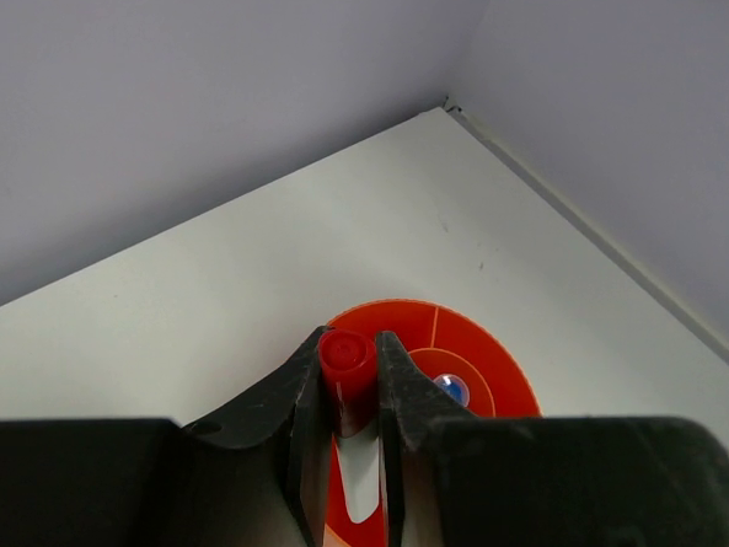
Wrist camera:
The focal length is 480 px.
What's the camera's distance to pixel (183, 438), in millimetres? 40 millimetres
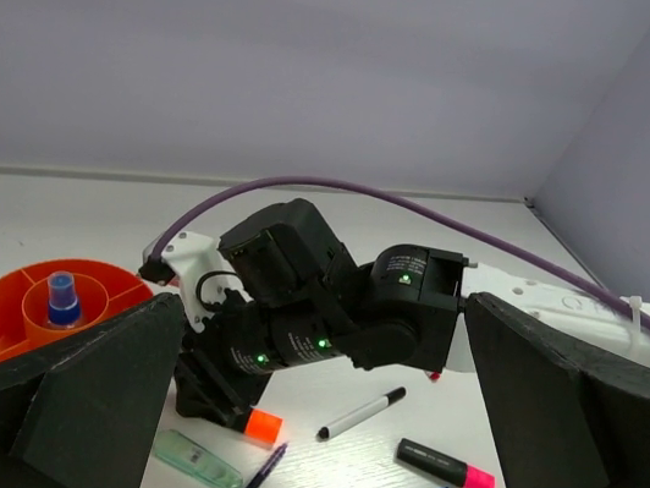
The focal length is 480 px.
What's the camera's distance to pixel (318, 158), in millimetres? 838 millimetres
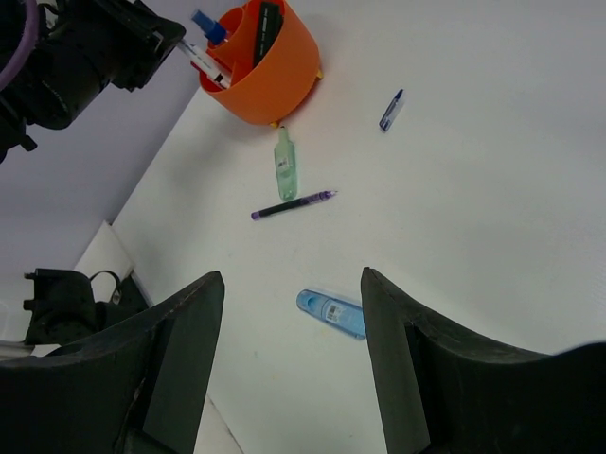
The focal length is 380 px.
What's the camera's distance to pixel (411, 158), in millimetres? 367 millimetres
